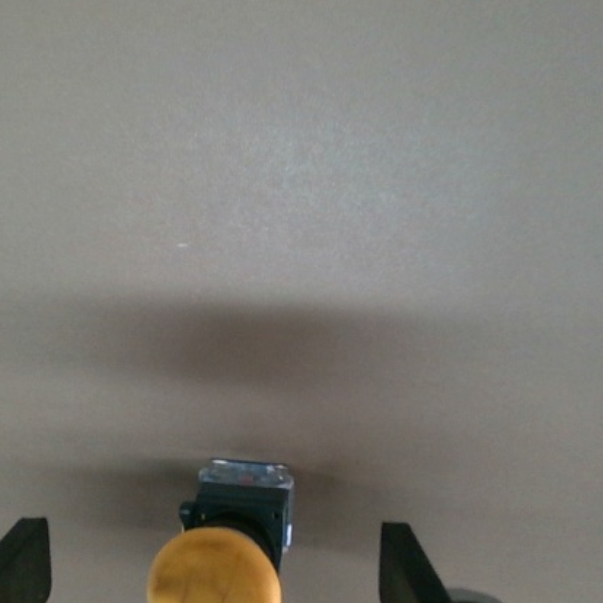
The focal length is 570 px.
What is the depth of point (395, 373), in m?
0.23
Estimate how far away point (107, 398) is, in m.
0.23
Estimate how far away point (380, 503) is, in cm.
23.3
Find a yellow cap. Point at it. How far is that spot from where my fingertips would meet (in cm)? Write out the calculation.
Where the fingertips would meet: at (219, 536), depth ~ 16.4 cm
Yellow cap: at (213, 587), depth ~ 15.6 cm
Forward = object depth - fingertip depth = 15.6 - 16.4 = -0.8 cm
Right of the fingertips ~ -0.1 cm
Down from the fingertips ~ 1.2 cm
Distance = sqrt(forward**2 + right**2 + down**2) = sqrt((-0.8)**2 + (-0.1)**2 + 1.2**2) = 1.4 cm
